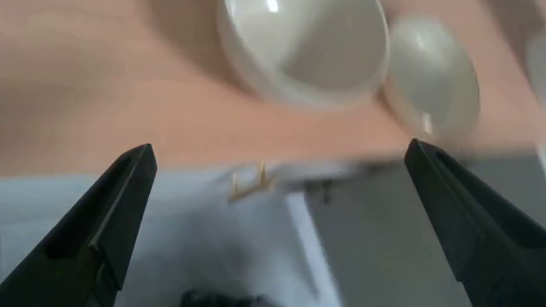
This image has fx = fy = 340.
Q: Guess how far point column 534, row 17 is from the lens. (Unit: millimeters) Roughly is fine. Answer in JSON.
A: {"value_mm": 575}
Q: how far away is point column 200, row 61 from the camera in this shot
(Unit: millimeters) Roughly is fine. Answer in JSON.
A: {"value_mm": 248}
Q: How far into the scene is point column 64, row 5, counting from the camera, in millimeters? Roughly is fine. Answer in JSON.
A: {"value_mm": 214}
Q: Quick check: how far is point column 513, row 174 from point column 158, row 28, in millimeters? Roughly is fine. Answer in JSON.
A: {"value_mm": 535}
Q: how about point column 180, row 126, is it farther than 300 millimeters from the camera
Answer in JSON.
A: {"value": false}
